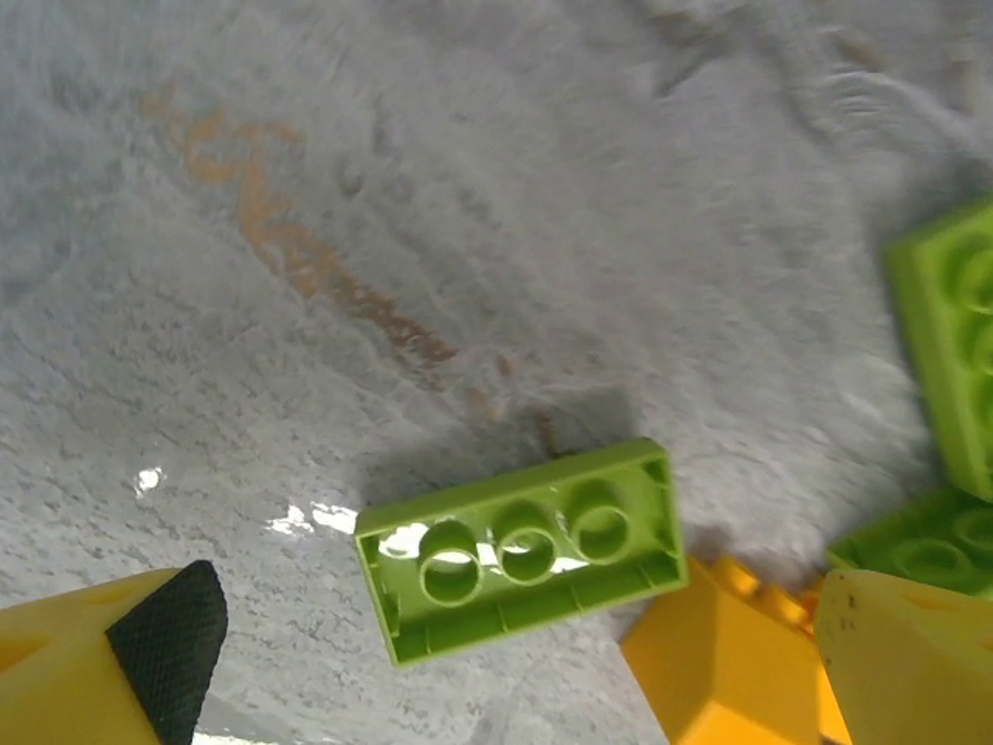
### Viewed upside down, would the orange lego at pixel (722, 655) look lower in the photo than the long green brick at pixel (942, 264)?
no

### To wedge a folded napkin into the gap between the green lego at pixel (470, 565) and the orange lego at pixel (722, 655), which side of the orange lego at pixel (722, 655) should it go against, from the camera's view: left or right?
left

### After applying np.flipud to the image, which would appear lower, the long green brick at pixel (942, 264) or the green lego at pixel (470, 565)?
the long green brick

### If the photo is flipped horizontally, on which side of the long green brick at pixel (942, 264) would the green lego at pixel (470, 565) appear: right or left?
right

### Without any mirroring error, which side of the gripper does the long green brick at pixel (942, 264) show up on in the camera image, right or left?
right

